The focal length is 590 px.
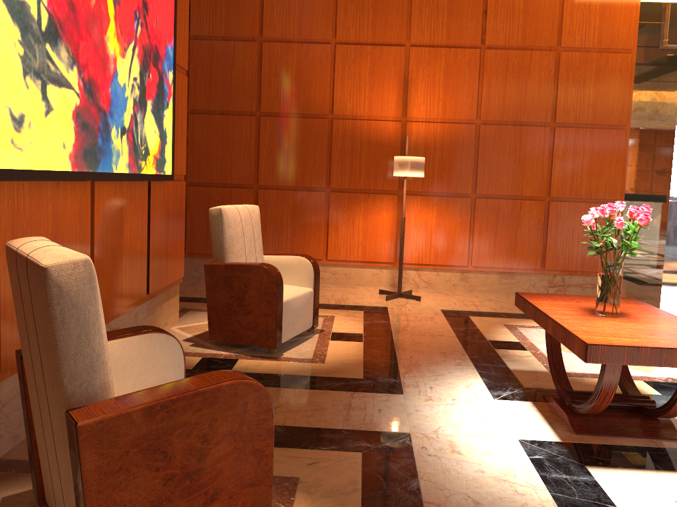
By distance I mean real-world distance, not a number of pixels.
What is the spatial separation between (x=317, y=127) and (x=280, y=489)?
4.70 meters

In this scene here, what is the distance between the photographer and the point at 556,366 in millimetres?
3326

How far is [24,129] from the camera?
2.28 metres

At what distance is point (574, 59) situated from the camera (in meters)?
6.25

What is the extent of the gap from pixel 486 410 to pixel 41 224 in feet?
7.70

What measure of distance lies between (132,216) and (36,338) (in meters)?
2.00

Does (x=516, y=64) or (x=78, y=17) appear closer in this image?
(x=78, y=17)

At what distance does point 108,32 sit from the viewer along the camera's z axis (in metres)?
2.96

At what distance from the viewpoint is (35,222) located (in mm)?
2493

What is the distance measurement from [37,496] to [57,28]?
1.84 meters

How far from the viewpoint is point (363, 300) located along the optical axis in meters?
5.83

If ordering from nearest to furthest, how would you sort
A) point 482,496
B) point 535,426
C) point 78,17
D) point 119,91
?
point 482,496 < point 78,17 < point 535,426 < point 119,91

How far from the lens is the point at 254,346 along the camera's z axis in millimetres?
4070

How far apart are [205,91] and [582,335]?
5.03 meters

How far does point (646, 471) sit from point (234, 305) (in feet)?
8.35

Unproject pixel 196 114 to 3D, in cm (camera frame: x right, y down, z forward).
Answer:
(-157, -128, 647)

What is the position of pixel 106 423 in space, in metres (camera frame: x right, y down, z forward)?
(-0.57, 0.48, 1.45)

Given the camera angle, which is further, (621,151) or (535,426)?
(621,151)

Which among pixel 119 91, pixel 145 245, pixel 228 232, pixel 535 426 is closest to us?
pixel 535 426

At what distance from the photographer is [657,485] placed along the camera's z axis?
7.77ft

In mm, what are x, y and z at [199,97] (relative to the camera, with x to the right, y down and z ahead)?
(-1525, -1464, 6451)

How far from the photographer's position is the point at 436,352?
4108 millimetres

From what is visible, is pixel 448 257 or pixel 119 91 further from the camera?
pixel 448 257
